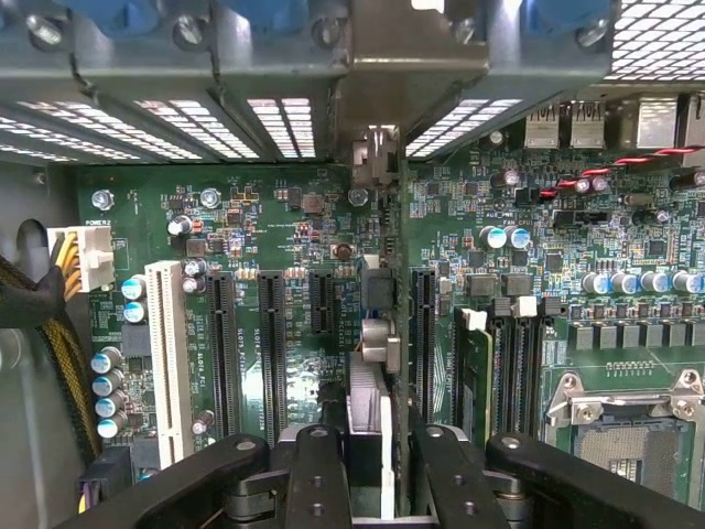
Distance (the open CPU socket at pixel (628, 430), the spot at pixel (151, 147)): 225 millimetres
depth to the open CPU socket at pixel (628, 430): 194 millimetres
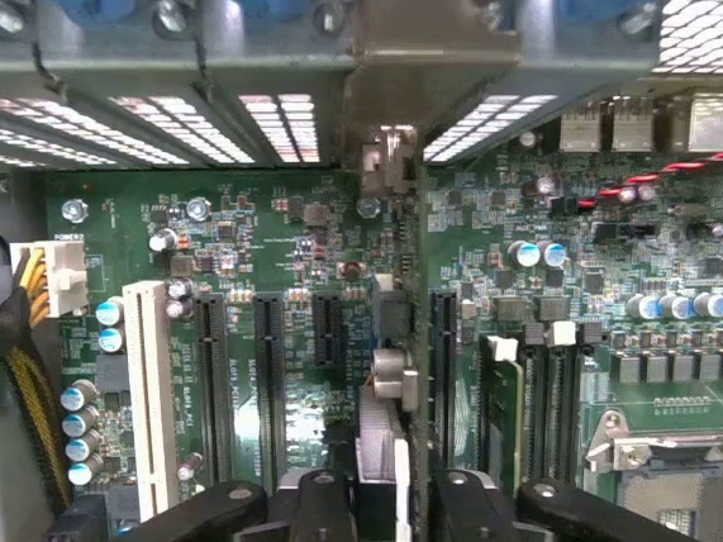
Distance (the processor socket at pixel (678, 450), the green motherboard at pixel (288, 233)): 170 millimetres
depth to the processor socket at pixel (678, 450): 188 millimetres
